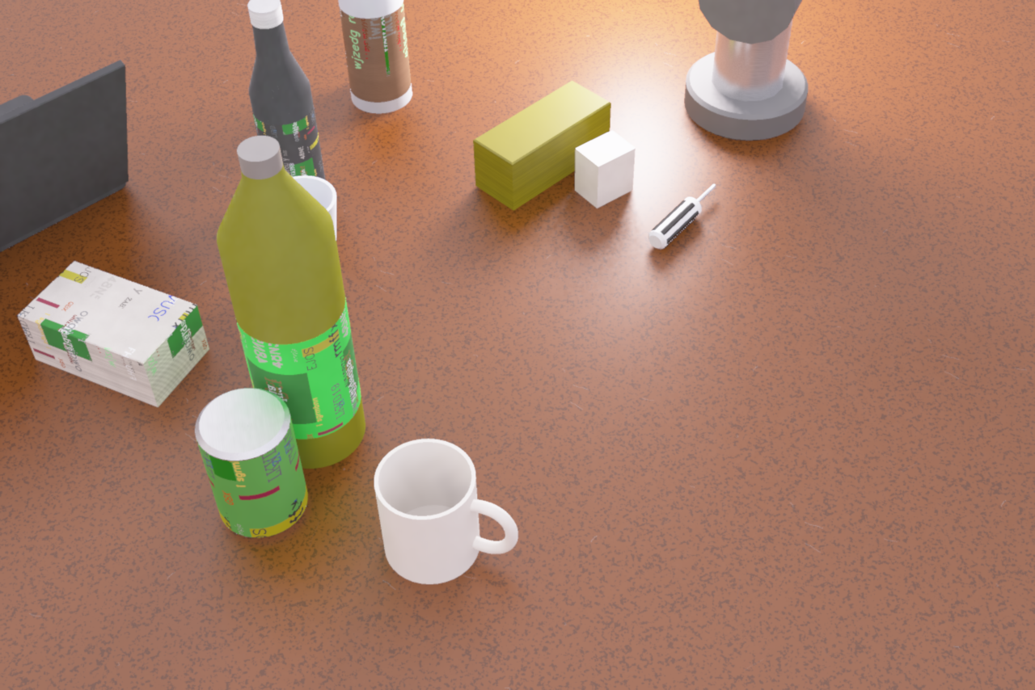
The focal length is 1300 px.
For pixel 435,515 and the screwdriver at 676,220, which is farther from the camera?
screwdriver at 676,220
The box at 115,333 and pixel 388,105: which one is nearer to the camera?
box at 115,333
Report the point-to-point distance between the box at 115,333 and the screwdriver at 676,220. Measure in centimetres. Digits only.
55
